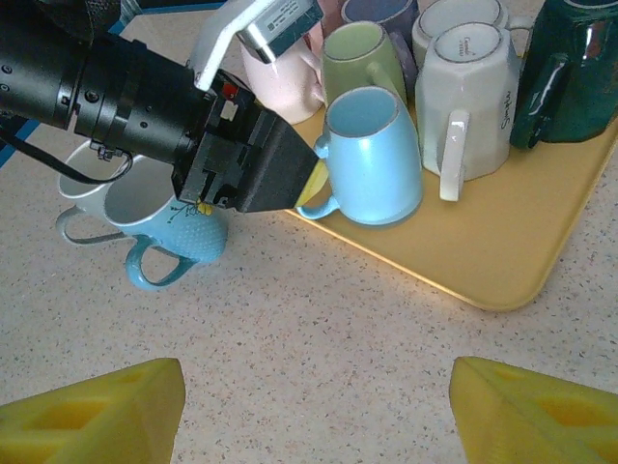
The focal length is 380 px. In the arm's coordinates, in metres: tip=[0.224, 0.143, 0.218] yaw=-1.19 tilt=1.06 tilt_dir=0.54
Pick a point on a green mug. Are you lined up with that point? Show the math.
Green mug: at (362, 53)
Where the gripper would land, going straight down: (400, 443)
Error right in the image ≈ 0.018 m, after correcting for the viewing angle (in raw pixels, the point is left of the landing spot)
Error up in the image ≈ 0.281 m
Image right, in the arm's axes = (cos(yaw), sin(yaw)) = (cos(-1.19), sin(-1.19)) = (0.372, -0.928)
Image up, in the arm's axes = (-sin(yaw), cos(yaw)) = (0.928, 0.372)
Move = error right * image right + error up * image up = 0.018 * (0.372, -0.928) + 0.281 * (0.928, 0.372) = (0.267, 0.088) m
Goal = tip + move = (0.224, 0.143) + (0.267, 0.088) = (0.491, 0.231) m
Length of the move = sqrt(0.267^2 + 0.088^2) = 0.281 m
Lined up (within 0.02 m)? 0.281 >= 0.02, so no
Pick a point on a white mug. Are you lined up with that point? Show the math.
White mug: at (463, 97)
Where the gripper would land, going straight down: (400, 443)
Error right in the image ≈ 0.086 m
Error up in the image ≈ 0.221 m
Image right, in the arm's axes = (cos(yaw), sin(yaw)) = (cos(-1.19), sin(-1.19)) = (0.372, -0.928)
Image up, in the arm's axes = (-sin(yaw), cos(yaw)) = (0.928, 0.372)
Move = error right * image right + error up * image up = 0.086 * (0.372, -0.928) + 0.221 * (0.928, 0.372) = (0.237, 0.002) m
Goal = tip + move = (0.224, 0.143) + (0.237, 0.002) = (0.461, 0.145) m
Length of the move = sqrt(0.237^2 + 0.002^2) = 0.237 m
Lined up (within 0.02 m)? 0.237 >= 0.02, so no
